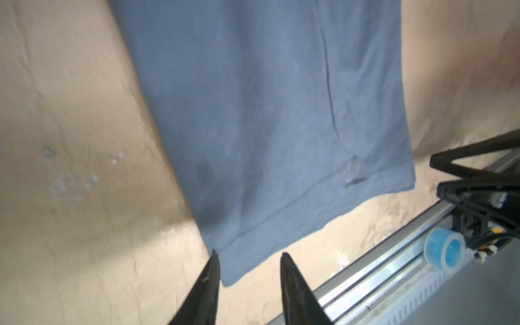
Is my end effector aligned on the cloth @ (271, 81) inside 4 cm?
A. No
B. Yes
A. No
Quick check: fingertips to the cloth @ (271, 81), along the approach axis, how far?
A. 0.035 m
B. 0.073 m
B. 0.073 m
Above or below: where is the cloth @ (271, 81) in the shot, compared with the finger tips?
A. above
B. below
A. above
